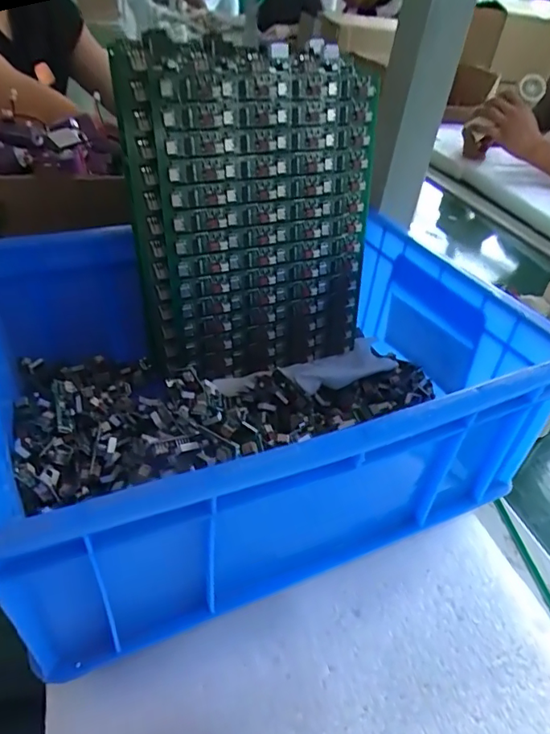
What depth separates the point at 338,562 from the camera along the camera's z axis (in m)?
0.306

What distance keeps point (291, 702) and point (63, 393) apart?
0.231 m

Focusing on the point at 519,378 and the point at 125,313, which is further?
the point at 125,313

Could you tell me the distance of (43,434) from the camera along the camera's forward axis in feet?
1.063

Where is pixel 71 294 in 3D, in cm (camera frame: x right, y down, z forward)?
(-16.5, -5.9, 40.3)

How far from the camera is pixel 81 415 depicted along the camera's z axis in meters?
0.340

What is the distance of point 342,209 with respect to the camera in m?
0.380

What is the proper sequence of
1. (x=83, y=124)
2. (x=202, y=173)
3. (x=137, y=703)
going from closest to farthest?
1. (x=137, y=703)
2. (x=202, y=173)
3. (x=83, y=124)

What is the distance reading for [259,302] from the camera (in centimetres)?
38.4

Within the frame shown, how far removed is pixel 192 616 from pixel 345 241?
28.5 centimetres

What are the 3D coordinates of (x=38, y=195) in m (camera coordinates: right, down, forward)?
(-0.191, -0.138, 0.400)

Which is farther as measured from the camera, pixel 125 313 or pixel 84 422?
pixel 125 313

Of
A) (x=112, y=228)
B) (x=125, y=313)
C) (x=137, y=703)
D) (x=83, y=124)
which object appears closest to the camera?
(x=137, y=703)

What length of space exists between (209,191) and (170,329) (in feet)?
0.341

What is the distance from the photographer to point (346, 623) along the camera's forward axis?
0.278 m

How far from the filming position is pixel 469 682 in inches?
10.30

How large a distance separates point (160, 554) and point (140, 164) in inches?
9.17

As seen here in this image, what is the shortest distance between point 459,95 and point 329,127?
109.5cm

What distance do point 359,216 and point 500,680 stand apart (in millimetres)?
316

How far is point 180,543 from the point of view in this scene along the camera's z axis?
0.222 metres

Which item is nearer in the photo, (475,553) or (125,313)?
(475,553)

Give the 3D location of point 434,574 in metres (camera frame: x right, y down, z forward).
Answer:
(0.099, 0.128, 0.307)

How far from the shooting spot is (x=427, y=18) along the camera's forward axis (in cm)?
34.9
